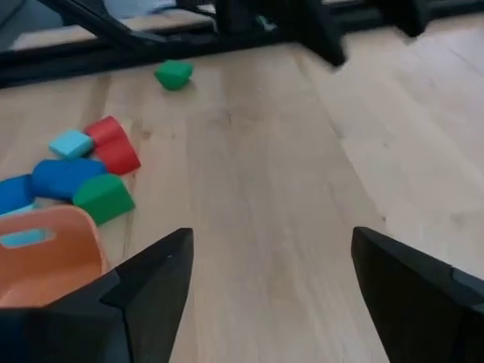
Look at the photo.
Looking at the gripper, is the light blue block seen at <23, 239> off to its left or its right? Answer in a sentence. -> To reach the light blue block seen at <23, 239>, the hand has to go left.
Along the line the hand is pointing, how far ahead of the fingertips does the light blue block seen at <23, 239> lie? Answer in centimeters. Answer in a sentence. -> Along the gripper's pointing direction, the light blue block seen at <23, 239> lies ahead of the fingertips by 8.0 centimeters.
